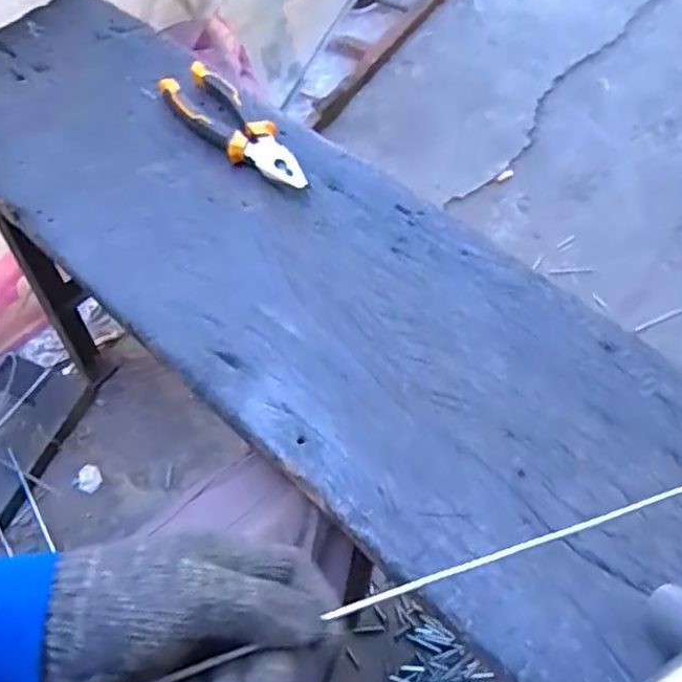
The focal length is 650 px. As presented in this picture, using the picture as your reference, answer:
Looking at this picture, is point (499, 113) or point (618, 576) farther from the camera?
point (499, 113)

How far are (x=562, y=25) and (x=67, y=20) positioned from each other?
0.95 m

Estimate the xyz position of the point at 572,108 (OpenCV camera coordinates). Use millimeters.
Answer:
(410, -411, 1152)

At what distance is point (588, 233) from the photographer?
3.345 feet

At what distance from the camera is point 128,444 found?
898mm

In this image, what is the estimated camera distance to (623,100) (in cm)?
115.8

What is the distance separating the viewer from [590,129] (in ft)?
3.68

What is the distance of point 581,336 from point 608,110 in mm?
828

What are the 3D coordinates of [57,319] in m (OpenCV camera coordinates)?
(-0.386, -0.030, 0.886)

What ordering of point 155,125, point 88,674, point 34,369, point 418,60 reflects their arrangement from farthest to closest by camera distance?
point 418,60
point 34,369
point 155,125
point 88,674

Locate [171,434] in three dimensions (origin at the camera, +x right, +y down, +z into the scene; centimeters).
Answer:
(-23.6, 13.0, 90.6)

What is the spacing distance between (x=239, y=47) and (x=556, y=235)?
586 mm

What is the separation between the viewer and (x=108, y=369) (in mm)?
959

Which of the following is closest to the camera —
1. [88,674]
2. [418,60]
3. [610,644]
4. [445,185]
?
[88,674]

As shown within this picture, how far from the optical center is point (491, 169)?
1.09 meters

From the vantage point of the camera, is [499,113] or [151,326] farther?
[499,113]

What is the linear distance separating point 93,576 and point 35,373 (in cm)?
73.2

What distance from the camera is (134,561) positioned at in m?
0.29

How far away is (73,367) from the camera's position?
0.96 m

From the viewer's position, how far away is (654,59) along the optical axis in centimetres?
120.4

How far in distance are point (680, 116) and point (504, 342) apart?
2.897 ft

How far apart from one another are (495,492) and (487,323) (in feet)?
0.43

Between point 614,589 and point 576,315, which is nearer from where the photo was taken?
point 614,589
